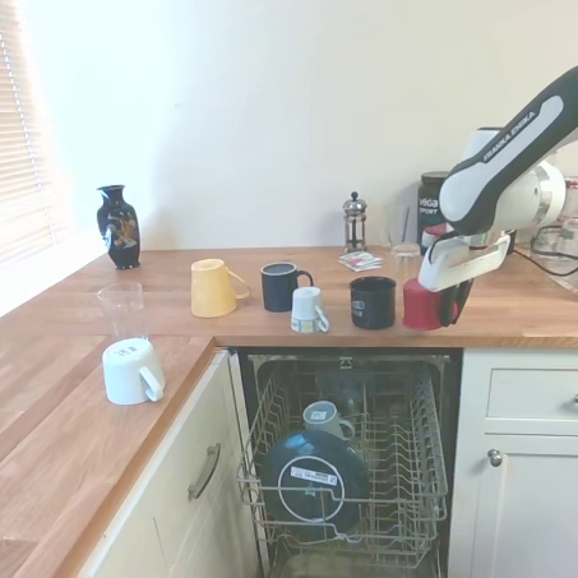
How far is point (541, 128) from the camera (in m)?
0.568
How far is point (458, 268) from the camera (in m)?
0.841
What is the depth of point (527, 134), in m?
0.584
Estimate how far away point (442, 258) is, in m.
0.799
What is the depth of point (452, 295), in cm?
88.4
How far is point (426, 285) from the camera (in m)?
0.825
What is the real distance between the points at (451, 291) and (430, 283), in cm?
8.4
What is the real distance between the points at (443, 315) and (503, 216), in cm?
28.5
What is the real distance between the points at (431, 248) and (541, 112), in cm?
26.8
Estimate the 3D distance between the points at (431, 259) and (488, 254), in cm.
14.0
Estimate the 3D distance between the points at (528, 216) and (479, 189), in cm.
9.8
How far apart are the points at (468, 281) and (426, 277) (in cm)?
11.9
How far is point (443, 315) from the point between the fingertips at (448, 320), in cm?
2.0
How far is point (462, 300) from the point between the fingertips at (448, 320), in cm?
4.9
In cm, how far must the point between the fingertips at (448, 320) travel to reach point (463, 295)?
5.9
